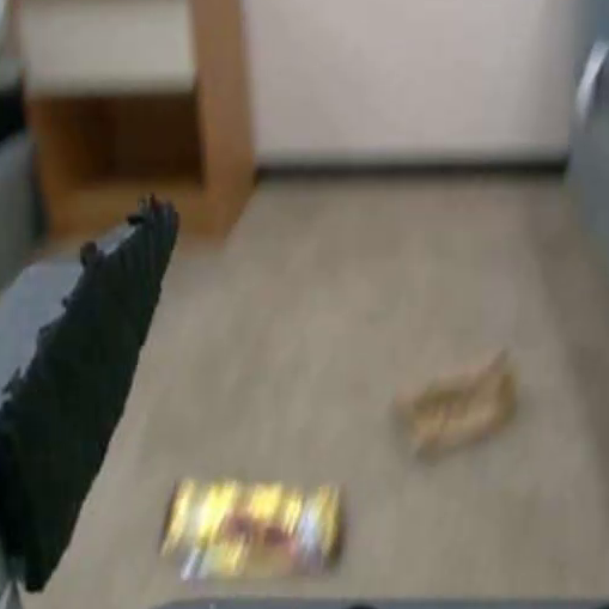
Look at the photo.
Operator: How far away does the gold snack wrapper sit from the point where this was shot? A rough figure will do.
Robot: Approx. 672 millimeters.
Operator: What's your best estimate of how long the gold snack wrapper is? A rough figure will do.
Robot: Approx. 206 millimeters.
